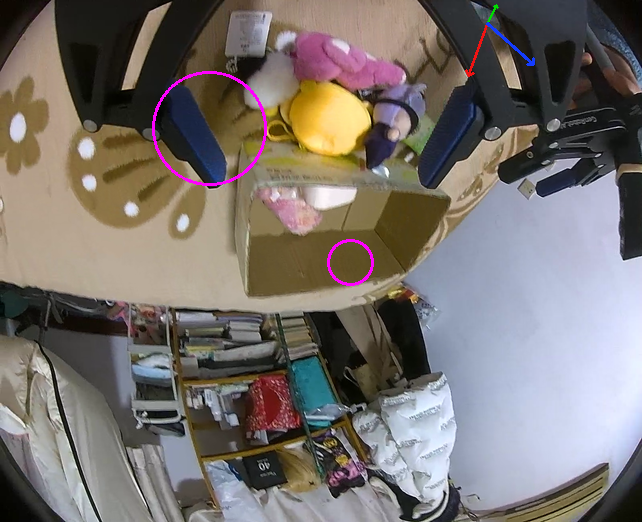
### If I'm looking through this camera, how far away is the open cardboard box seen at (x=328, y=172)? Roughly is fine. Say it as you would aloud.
Two hundred twenty-seven millimetres

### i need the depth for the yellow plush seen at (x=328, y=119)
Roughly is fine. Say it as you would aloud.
Two hundred twenty-five millimetres

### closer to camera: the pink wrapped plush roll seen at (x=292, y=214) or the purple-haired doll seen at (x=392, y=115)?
The purple-haired doll

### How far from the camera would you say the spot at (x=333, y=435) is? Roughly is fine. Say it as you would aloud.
Eight hundred eighty-eight millimetres

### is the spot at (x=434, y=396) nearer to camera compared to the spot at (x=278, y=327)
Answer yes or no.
Yes

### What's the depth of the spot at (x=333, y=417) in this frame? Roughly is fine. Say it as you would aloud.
Nine hundred twenty-seven millimetres

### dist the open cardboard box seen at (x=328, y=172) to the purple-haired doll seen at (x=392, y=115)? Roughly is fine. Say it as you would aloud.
Eighty-seven millimetres

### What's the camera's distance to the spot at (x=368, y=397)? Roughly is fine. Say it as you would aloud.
One thousand seventy-one millimetres

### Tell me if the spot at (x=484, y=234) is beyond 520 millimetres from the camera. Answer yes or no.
Yes

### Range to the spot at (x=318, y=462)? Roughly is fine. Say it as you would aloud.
Seven hundred eighty-two millimetres

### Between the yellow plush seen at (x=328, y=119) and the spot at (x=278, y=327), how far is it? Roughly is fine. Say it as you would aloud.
Nine hundred forty millimetres

